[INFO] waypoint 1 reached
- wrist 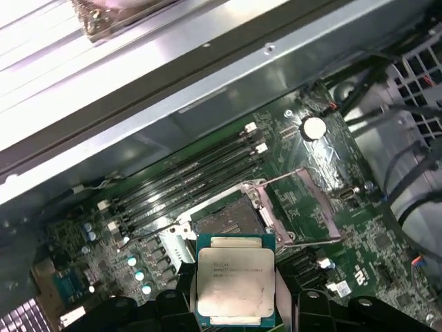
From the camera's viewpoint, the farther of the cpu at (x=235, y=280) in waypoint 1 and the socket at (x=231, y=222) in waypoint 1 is the socket.
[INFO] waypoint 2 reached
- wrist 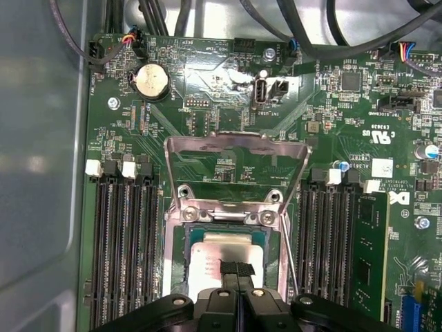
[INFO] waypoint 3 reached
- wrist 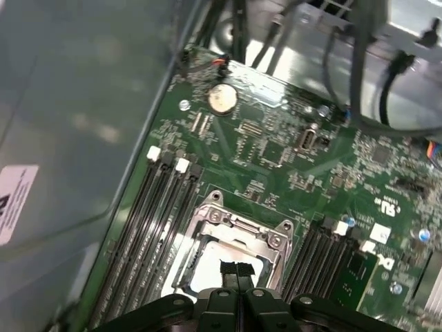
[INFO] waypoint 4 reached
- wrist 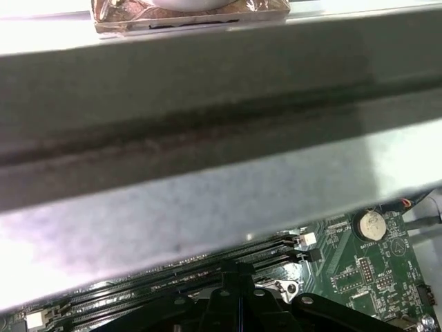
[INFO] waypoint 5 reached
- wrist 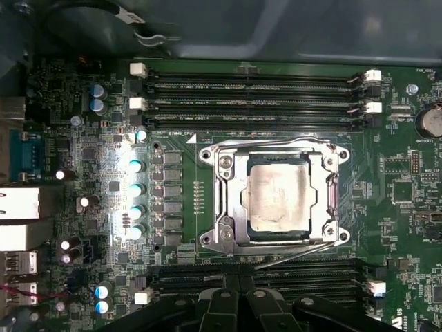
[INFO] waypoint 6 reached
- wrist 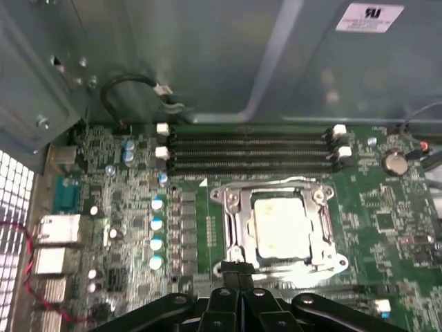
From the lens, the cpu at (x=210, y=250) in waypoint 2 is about 0.162 m away.
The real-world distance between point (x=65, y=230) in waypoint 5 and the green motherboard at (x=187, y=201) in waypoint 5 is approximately 0.080 m.
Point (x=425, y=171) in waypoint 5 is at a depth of 0.196 m.
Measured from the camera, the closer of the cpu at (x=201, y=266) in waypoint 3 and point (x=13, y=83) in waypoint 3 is point (x=13, y=83) in waypoint 3.
